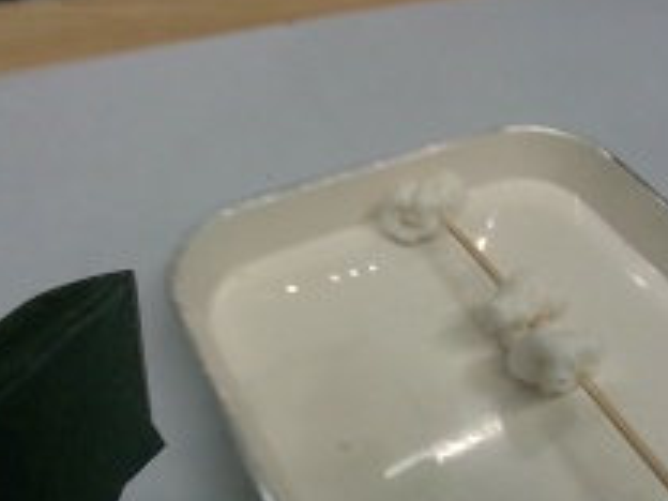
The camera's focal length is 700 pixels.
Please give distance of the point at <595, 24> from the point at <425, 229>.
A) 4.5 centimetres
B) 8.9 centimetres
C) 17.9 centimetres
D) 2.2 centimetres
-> C
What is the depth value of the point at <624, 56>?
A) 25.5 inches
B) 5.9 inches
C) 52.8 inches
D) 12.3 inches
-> D
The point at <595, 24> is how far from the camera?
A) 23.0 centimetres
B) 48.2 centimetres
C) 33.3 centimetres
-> C
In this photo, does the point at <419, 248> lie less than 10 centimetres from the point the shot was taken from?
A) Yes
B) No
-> B
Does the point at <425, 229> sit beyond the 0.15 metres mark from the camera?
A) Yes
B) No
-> A
